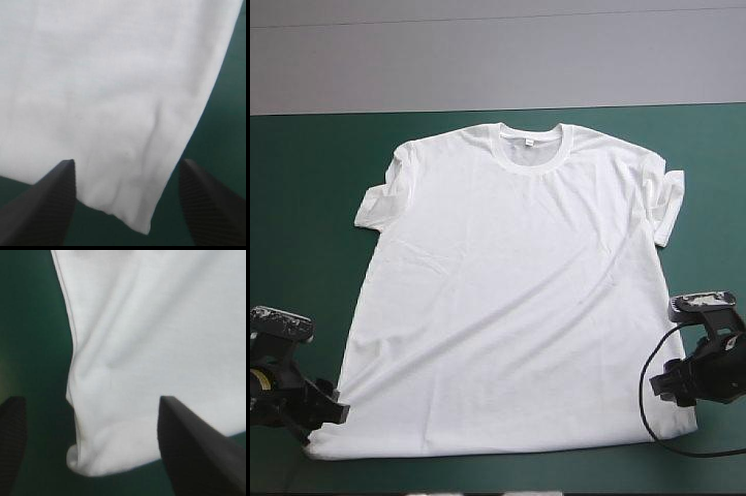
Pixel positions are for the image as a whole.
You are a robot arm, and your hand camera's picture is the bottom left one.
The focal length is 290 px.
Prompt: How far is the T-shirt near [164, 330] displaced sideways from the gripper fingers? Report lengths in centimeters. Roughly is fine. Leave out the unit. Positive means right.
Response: 5

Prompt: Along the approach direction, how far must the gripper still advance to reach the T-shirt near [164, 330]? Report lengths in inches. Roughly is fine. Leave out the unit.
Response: 4

